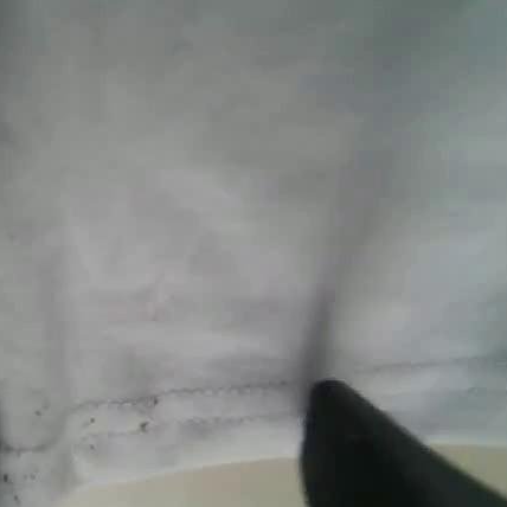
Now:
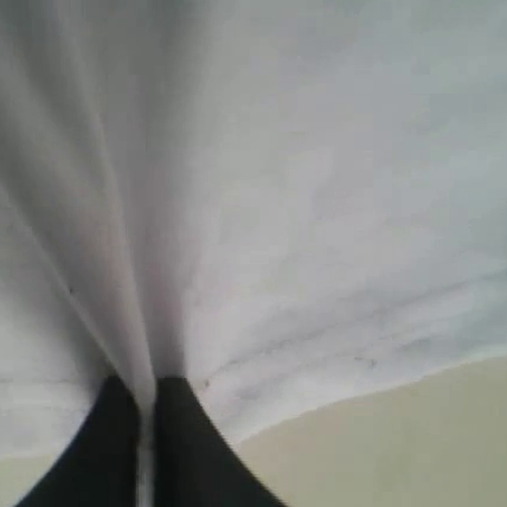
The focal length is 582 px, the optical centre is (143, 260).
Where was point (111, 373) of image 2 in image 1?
moved
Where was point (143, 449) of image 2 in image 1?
on the gripper
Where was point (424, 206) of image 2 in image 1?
out of view
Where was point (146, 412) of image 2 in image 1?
on the gripper
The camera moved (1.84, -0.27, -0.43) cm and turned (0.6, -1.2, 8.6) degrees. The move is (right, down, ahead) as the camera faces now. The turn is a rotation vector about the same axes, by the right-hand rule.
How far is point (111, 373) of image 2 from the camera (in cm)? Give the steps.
Match in image 1: it moved, so can't triangulate
Depth ≈ 12.7 cm
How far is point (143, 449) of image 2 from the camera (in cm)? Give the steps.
Match in image 1: it moves with the camera, so can't triangulate
Depth ≈ 11.2 cm
